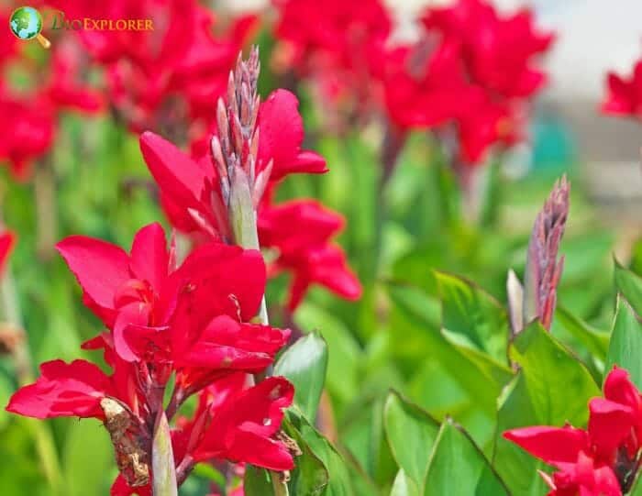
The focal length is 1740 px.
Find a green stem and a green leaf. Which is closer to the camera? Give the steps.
Green stem: pixel (250, 242), depth: about 135.4 cm
Green leaf: pixel (538, 402), depth: about 157.8 cm
Comparison: 135.4 < 157.8
Closer to the camera: green stem
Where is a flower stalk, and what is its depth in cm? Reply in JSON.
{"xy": [244, 175], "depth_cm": 134.0}
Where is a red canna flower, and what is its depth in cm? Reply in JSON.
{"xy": [167, 345], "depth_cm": 132.2}
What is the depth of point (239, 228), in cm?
135.0
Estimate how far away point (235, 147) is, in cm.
134.2
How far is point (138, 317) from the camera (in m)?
1.329
